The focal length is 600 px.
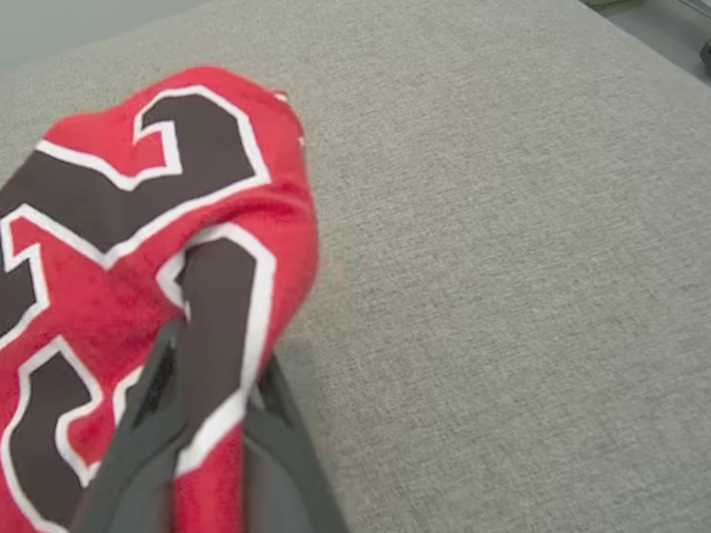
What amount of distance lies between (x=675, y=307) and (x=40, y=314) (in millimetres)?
203

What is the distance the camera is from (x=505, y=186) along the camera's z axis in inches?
10.35

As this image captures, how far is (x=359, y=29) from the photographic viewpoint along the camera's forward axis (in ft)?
1.141

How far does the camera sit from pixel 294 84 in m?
0.311

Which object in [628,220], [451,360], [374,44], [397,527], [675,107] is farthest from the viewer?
[374,44]

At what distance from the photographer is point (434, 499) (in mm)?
181

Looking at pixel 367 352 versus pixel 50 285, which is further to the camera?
pixel 367 352

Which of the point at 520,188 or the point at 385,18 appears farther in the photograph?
the point at 385,18

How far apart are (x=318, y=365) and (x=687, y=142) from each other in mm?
180

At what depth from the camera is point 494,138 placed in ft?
0.924

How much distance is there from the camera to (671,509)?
181mm

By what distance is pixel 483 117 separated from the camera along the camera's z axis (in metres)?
0.291

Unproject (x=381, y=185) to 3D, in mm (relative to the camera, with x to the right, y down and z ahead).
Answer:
(10, -34, 262)

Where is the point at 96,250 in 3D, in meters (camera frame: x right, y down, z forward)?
(-0.045, -0.003, 0.097)

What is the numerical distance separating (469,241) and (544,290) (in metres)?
0.032

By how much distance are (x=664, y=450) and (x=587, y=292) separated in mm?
58

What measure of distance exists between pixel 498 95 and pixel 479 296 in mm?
117

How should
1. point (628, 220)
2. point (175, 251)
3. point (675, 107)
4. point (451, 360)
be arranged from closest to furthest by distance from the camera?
point (175, 251)
point (451, 360)
point (628, 220)
point (675, 107)

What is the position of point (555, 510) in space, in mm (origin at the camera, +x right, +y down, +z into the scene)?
(53, 67, 180)

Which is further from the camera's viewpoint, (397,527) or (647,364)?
(647,364)

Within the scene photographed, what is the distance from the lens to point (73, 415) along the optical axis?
0.098 m

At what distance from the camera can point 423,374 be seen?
8.18 inches

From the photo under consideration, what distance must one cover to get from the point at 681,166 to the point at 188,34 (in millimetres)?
265
